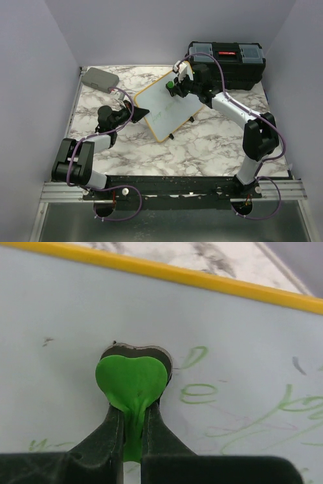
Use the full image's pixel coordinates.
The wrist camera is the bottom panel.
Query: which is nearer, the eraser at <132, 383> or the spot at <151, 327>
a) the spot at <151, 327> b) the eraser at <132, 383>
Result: b) the eraser at <132, 383>
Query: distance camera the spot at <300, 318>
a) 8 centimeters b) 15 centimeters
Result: b) 15 centimeters
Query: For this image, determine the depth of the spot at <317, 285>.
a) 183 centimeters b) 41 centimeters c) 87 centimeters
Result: b) 41 centimeters
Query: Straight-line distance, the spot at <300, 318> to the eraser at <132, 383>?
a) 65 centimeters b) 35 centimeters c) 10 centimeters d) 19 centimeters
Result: c) 10 centimeters
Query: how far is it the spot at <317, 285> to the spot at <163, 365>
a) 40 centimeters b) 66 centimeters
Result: a) 40 centimeters
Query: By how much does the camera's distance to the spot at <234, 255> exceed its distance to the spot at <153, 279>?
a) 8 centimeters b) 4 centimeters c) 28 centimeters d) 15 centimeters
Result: c) 28 centimeters
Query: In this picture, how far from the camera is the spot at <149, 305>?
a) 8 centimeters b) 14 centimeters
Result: b) 14 centimeters
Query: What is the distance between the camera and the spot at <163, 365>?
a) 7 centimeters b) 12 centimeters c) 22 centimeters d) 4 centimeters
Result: b) 12 centimeters
